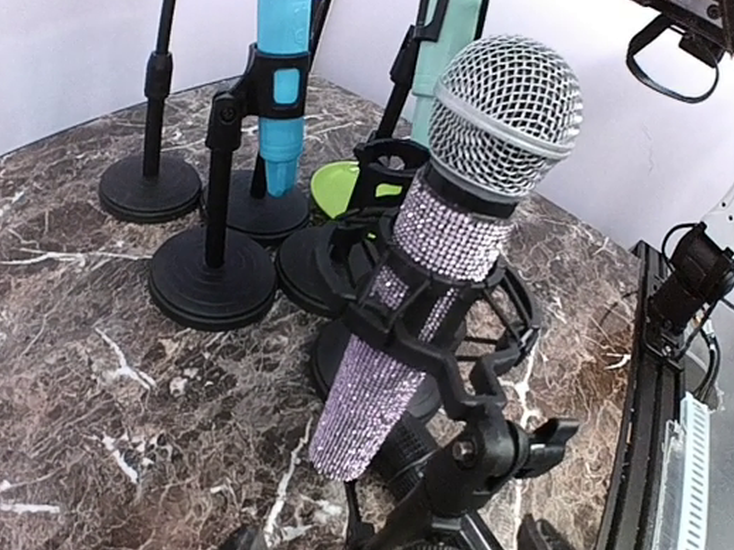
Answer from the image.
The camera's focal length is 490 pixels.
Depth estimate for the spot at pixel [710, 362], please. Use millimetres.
approx. 522 millimetres
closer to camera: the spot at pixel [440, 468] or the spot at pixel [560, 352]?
the spot at pixel [440, 468]
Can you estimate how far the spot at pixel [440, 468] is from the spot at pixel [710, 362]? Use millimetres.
approx. 578 millimetres
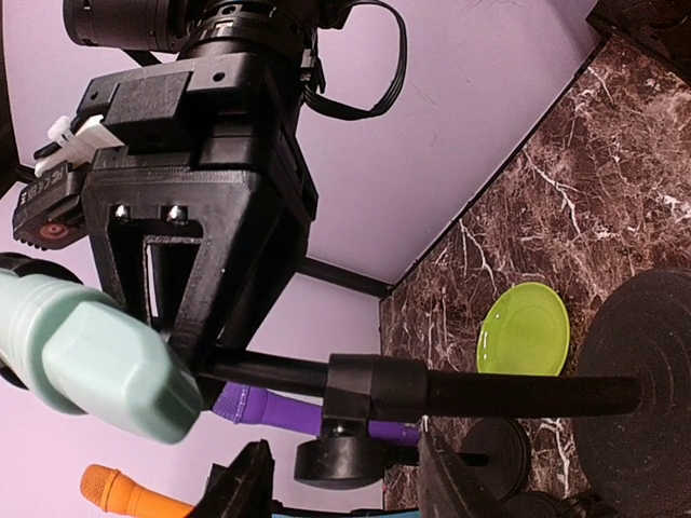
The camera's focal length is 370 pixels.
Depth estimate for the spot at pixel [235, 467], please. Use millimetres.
approx. 75 millimetres
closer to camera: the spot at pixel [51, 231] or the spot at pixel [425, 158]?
the spot at pixel [51, 231]
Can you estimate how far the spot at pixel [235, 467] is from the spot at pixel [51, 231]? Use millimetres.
approx. 141 millimetres
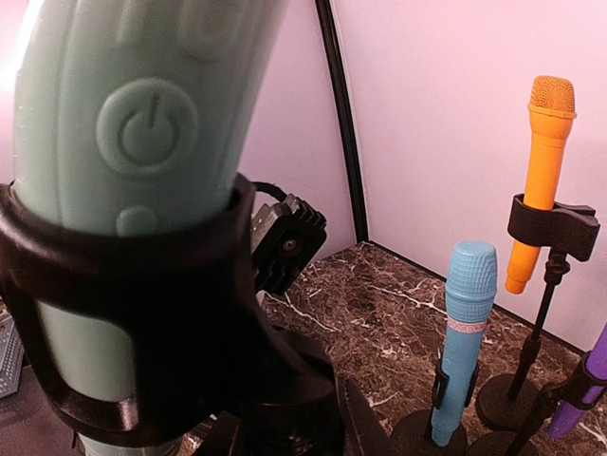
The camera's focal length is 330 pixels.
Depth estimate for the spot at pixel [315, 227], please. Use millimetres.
approx. 183 millimetres
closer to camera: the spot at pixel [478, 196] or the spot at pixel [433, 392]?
the spot at pixel [433, 392]
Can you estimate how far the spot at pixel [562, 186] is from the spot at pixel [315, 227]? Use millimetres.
approx. 482 millimetres
